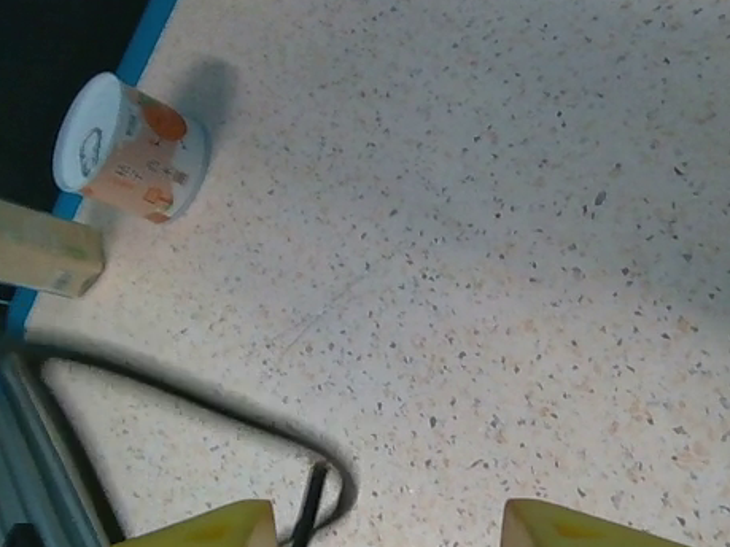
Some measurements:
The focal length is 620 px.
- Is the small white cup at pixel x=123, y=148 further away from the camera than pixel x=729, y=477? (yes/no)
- Yes
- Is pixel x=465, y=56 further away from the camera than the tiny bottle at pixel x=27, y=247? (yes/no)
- No
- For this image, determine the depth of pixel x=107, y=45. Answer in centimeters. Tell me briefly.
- Looking through the camera, pixel x=107, y=45 is about 53.9cm away.
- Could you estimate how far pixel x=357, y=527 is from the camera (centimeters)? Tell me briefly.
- Pixel x=357, y=527 sits 25.2cm from the camera.
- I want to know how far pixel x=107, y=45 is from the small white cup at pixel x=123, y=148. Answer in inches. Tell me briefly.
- Measured in 3D, the distance from pixel x=107, y=45 to the small white cup at pixel x=123, y=148 is 9.2in.
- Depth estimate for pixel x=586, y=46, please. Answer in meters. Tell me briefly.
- The range from the camera to pixel x=586, y=46 is 0.243m.
